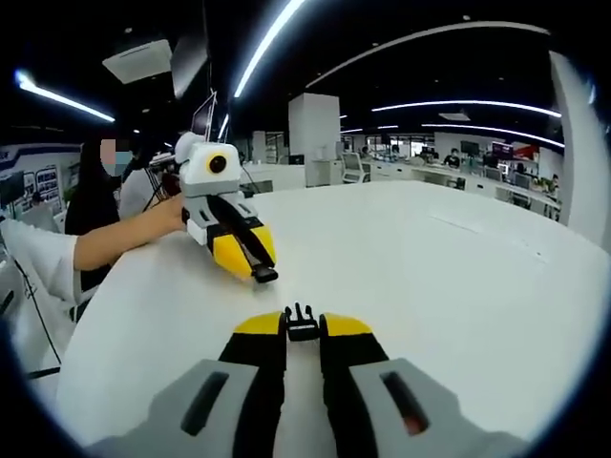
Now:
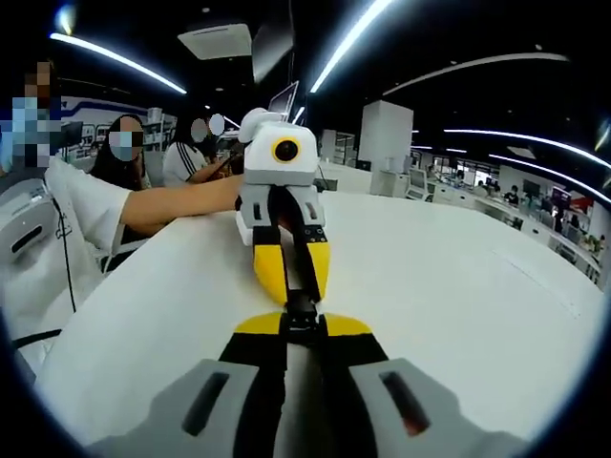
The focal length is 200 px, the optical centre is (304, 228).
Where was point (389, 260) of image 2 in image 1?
[318, 246]
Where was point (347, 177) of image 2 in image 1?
[281, 175]
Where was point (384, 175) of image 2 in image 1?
[318, 164]
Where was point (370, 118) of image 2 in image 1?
[297, 113]
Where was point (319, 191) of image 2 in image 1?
[248, 195]
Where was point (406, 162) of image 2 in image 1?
[338, 148]
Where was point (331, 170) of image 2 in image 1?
[264, 171]
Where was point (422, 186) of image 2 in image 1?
[357, 168]
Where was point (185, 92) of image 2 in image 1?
[113, 119]
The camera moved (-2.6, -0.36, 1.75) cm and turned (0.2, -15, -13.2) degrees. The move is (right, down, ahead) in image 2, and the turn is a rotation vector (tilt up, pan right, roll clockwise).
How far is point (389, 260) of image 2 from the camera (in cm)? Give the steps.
Same point in image 1: (318, 246)
Lens distortion: too large to triangulate
Depth ≈ 22.4 cm
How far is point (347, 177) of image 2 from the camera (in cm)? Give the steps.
Same point in image 1: (281, 175)
Lens distortion: small
With the camera's turn undone = (281, 175) rotated by (-0.2, 15, 13.2) degrees = (346, 177)
Disparity in x = 346 − 347 = -1 px, too small to triangulate
Depth ≈ 201.5 cm
